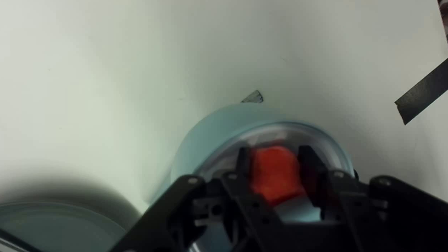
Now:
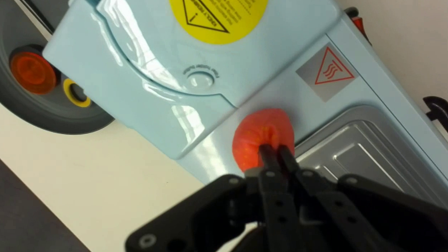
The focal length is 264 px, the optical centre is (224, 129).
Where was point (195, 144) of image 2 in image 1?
out of view
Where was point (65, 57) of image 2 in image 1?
out of view
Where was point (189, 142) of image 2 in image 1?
out of view
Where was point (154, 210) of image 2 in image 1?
out of view
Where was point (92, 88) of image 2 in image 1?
out of view
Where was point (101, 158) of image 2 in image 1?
out of view
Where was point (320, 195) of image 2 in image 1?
on the gripper
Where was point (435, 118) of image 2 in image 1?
out of view
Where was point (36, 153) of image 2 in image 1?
out of view
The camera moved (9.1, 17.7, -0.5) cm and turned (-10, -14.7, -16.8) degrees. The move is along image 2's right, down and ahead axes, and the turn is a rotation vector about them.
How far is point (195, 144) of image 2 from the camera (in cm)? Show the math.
Match in image 1: out of view, so can't triangulate
Depth ≈ 23.1 cm
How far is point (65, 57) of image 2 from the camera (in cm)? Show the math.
Match in image 1: out of view, so can't triangulate
Depth ≈ 20.1 cm
